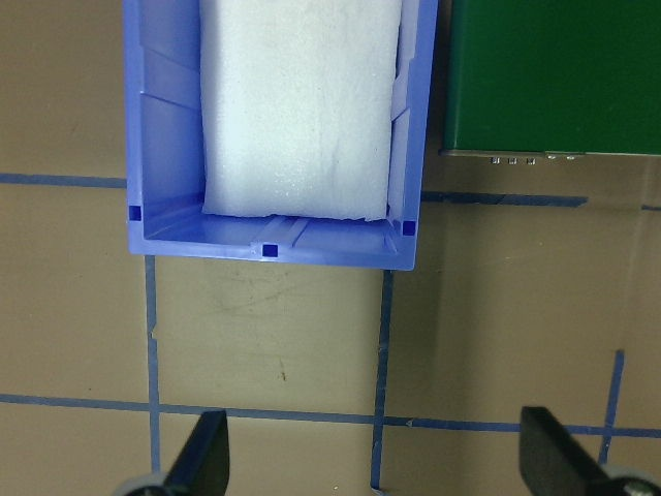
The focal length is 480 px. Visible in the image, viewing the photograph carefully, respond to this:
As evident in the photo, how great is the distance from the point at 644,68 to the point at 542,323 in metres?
0.24

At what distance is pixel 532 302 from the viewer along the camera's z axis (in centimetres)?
47.8

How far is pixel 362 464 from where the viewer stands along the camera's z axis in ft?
1.70

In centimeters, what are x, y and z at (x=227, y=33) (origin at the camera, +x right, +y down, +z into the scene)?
(-9.0, -18.4, 40.7)

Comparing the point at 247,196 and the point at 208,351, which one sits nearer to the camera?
the point at 247,196

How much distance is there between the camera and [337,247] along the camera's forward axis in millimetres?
340

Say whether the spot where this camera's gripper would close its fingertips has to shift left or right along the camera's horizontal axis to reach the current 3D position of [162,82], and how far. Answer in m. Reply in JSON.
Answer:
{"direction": "left", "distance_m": 0.136}

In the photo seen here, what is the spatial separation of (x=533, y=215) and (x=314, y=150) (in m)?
0.22

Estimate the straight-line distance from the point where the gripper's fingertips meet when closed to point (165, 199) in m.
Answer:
0.27

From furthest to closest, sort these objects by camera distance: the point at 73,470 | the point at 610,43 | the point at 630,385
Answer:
the point at 73,470 → the point at 630,385 → the point at 610,43

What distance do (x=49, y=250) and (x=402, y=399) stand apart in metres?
0.39

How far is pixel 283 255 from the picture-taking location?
1.090 feet

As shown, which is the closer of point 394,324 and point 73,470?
point 394,324

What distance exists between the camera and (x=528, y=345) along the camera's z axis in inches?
19.17

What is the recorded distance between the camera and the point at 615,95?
0.37 metres

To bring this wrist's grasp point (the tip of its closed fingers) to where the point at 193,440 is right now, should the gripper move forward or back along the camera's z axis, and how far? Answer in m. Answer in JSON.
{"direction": "back", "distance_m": 0.035}

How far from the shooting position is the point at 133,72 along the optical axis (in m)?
0.32

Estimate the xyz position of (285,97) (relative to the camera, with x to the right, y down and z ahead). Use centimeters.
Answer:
(-4.1, -13.2, 41.6)

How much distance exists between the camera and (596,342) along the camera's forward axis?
0.48 metres

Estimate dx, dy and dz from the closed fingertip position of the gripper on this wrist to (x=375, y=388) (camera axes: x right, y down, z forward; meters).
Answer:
(0.032, 0.087, 0.340)

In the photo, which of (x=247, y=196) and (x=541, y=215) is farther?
(x=541, y=215)

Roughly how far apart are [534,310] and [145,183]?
0.38m

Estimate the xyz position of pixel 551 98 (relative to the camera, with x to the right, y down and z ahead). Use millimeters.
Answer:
(168, -117, 370)

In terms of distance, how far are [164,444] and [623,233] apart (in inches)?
20.48

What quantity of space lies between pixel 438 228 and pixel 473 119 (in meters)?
0.12

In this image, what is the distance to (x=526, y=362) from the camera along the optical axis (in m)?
0.49

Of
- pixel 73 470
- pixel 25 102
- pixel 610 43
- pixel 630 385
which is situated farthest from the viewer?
pixel 73 470
